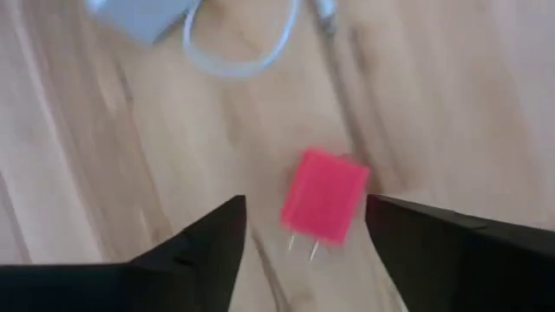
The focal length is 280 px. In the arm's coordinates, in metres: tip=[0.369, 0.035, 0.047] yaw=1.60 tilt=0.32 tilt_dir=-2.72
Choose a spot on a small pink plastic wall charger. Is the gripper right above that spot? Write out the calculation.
Small pink plastic wall charger: pixel (325, 197)
Spot straight below the gripper: (308, 192)
Gap right in the picture ≈ 0.008 m
Gap up in the picture ≈ -0.002 m
Picture right, in the arm's axes = (cos(yaw), sin(yaw)) = (cos(1.60), sin(1.60)) = (-0.029, 1.000)
Picture up, in the arm's axes = (-sin(yaw), cos(yaw)) = (-1.000, -0.029)
Move = gap right · picture right + gap up · picture up = 0.008 · (-0.029, 1.000) + (-0.002) · (-1.000, -0.029) = (0.002, 0.008) m
Goal = tip + move = (0.369, 0.035) + (0.002, 0.008) = (0.371, 0.043) m
Length of the move = √(0.002² + 0.008²) = 0.008 m
Lined up (within 0.02 m)? 0.008 < 0.02, so yes
